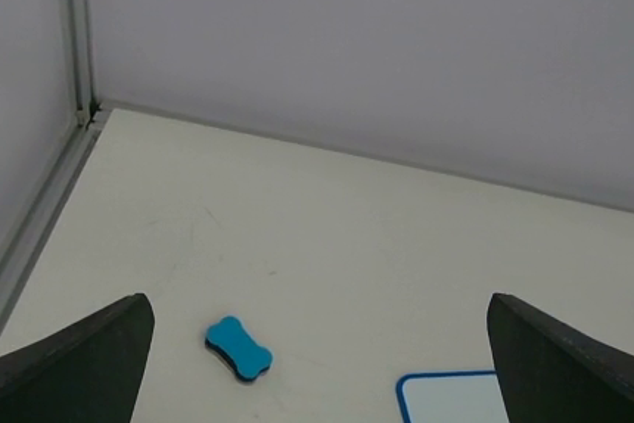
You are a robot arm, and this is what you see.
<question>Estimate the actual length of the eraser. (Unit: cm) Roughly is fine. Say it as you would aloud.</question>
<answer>eight centimetres</answer>
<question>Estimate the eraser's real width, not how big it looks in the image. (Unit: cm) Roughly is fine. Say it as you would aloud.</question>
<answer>four centimetres</answer>
